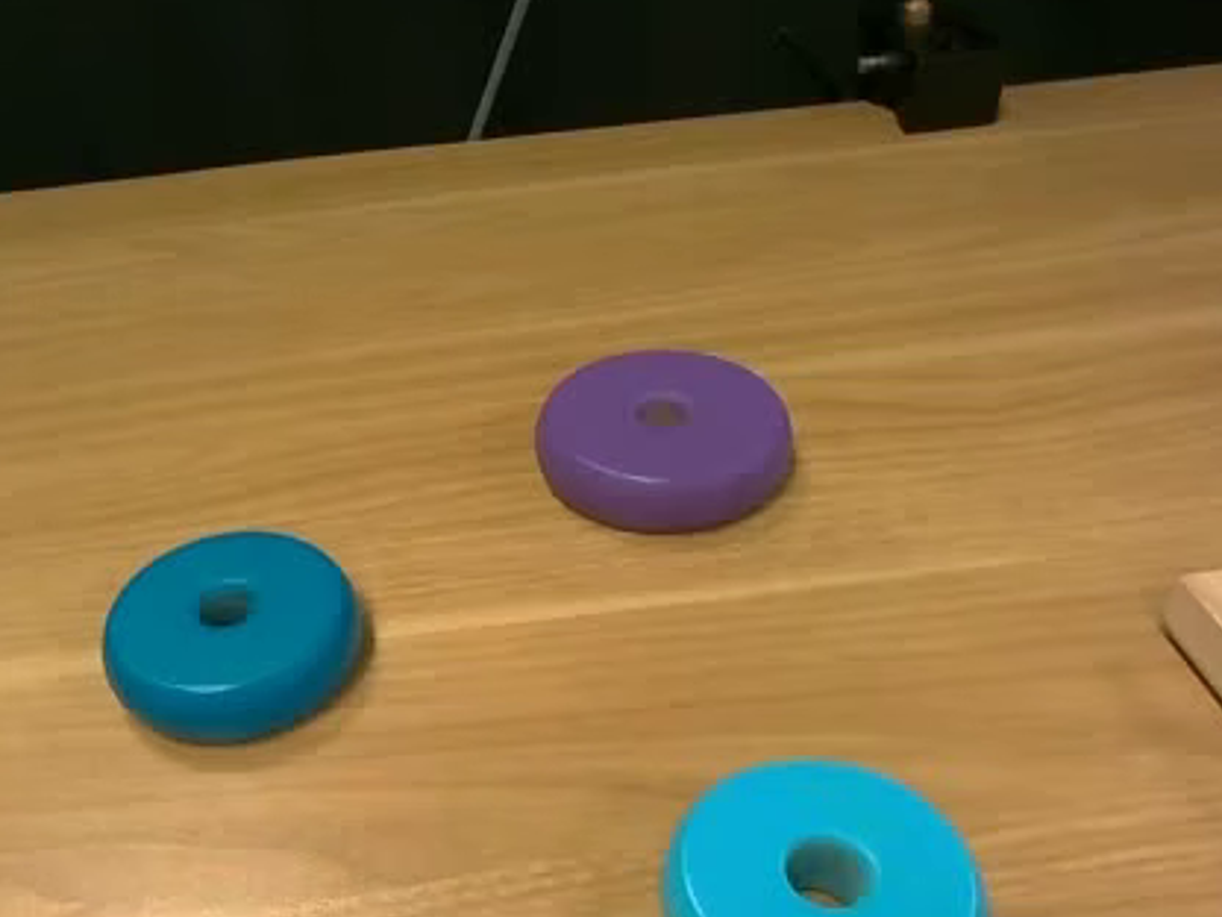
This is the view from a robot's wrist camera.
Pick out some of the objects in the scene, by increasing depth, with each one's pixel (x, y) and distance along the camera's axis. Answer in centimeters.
1. purple ring: [638, 439], 33.8 cm
2. black clamp: [950, 74], 52.6 cm

